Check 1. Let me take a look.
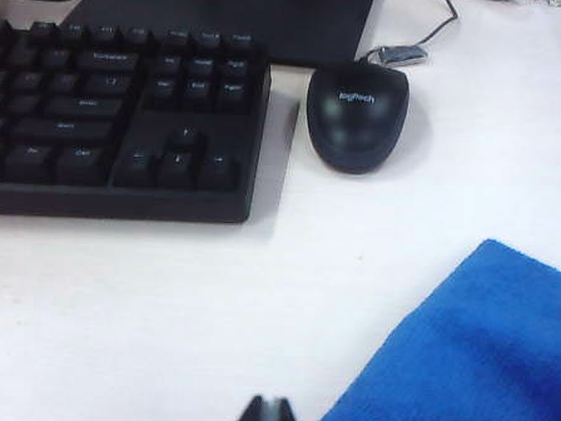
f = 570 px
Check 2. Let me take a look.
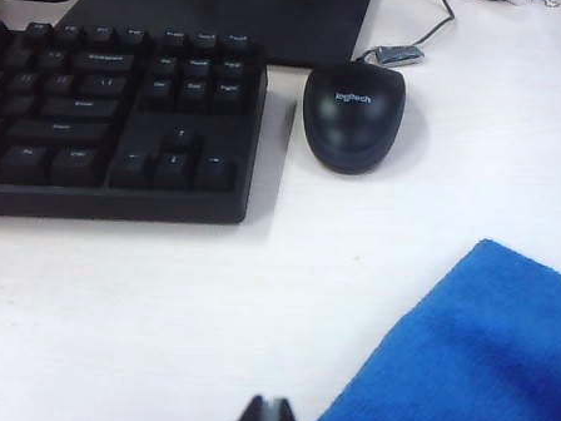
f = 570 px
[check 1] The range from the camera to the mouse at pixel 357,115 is 12in.
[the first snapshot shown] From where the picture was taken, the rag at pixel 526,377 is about 8in away.
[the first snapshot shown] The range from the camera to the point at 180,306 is 10in.
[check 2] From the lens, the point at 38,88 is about 13in away.
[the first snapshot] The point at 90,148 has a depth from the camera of 11in.
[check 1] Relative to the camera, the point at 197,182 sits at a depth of 11in.
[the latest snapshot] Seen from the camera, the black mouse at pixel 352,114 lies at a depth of 12in.
